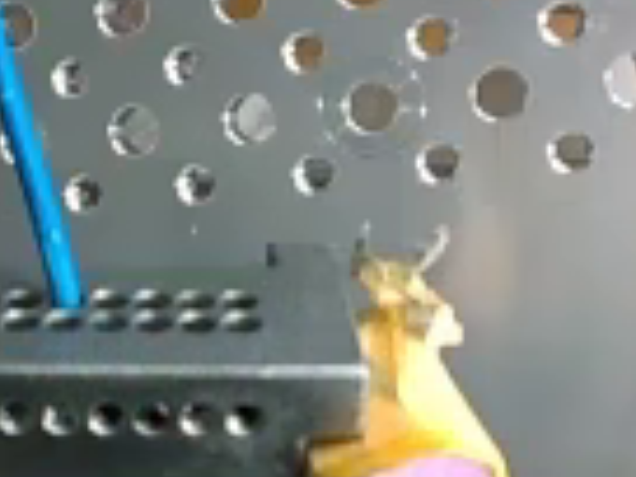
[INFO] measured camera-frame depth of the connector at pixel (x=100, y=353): 4.4 in.
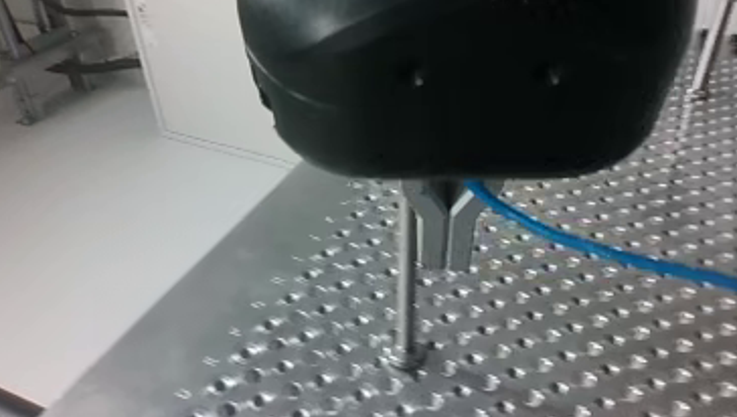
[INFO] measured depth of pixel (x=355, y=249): 14.1 in.
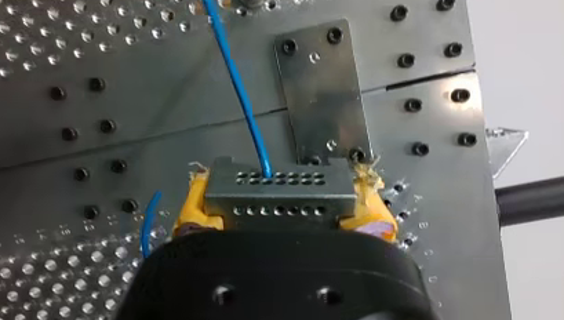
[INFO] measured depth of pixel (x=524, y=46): 11.5 in.
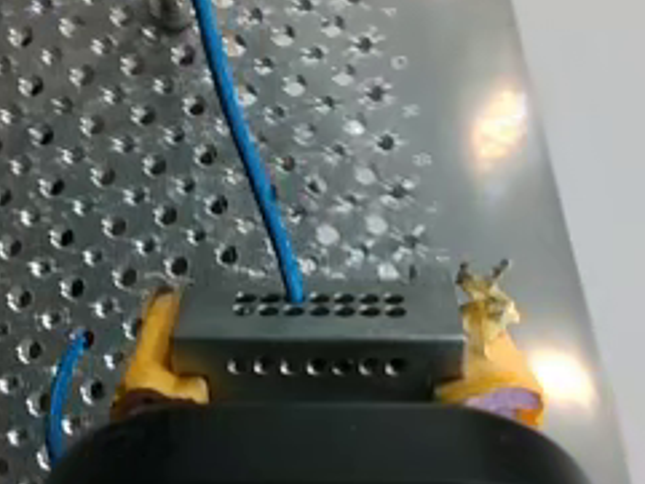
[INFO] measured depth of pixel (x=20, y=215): 12.2 in.
